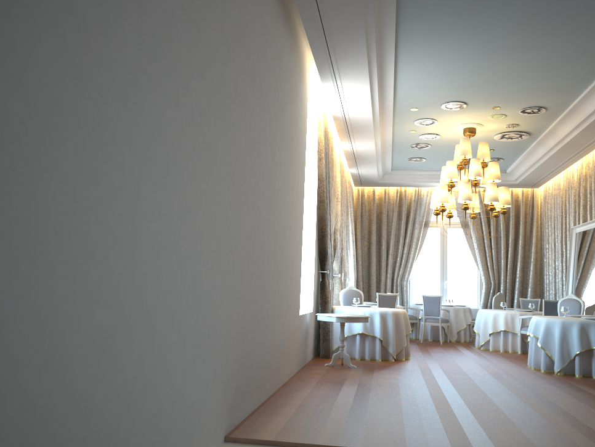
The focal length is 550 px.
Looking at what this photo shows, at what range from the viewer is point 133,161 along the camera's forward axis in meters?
2.60

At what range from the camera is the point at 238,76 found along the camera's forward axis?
433 centimetres

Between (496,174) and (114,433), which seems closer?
(114,433)

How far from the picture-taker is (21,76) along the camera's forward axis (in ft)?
5.91

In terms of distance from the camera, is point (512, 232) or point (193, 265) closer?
point (193, 265)

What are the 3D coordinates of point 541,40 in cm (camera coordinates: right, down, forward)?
(303, -228, 678)

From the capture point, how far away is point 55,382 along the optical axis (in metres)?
2.03

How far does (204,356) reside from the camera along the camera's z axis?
145 inches

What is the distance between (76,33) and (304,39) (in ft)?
19.1

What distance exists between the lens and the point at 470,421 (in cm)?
498

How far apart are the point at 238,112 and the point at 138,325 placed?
218 centimetres

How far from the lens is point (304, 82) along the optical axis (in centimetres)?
764

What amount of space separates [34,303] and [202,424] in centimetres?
210

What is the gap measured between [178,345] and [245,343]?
157cm

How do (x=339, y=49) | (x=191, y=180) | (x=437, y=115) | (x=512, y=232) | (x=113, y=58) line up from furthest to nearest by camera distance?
(x=512, y=232) → (x=437, y=115) → (x=339, y=49) → (x=191, y=180) → (x=113, y=58)

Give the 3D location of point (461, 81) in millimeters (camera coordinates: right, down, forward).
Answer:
(2456, -2137, 8181)

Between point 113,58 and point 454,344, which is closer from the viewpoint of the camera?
point 113,58

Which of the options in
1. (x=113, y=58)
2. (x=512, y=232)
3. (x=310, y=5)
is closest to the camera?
(x=113, y=58)

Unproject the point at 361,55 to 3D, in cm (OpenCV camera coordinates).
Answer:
(80, -210, 681)

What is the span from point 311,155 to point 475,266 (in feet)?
25.8

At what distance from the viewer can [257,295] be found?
5118mm

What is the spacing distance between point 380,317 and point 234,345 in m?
5.08

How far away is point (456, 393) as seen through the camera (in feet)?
20.9
